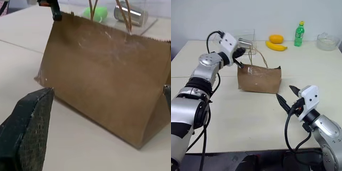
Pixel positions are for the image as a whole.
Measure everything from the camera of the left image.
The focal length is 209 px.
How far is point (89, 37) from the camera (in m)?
0.291
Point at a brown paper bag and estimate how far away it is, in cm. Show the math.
Pixel: (111, 87)
Opposite edges: (95, 122), (126, 32)
Size in the image = sqrt((126 - 95)^2 + (122 - 32)^2) = 95 px
True size ≈ 13.1 cm
Depth = focal length * true size / size in the image = 209 * 13.1 / 95 = 28.8 cm
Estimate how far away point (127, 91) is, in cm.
25.8
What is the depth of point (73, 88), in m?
0.311
